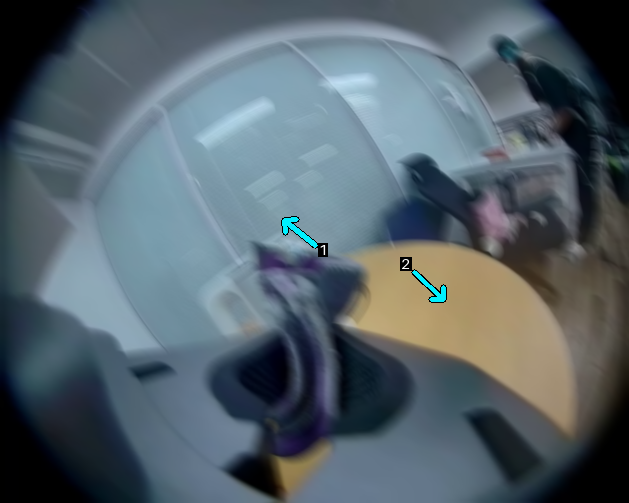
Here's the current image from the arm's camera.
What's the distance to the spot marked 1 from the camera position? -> The camera is 797 mm from the spot marked 1.
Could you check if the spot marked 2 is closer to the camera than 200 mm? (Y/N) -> N.
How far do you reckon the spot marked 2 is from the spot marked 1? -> Straight line: 755 mm.
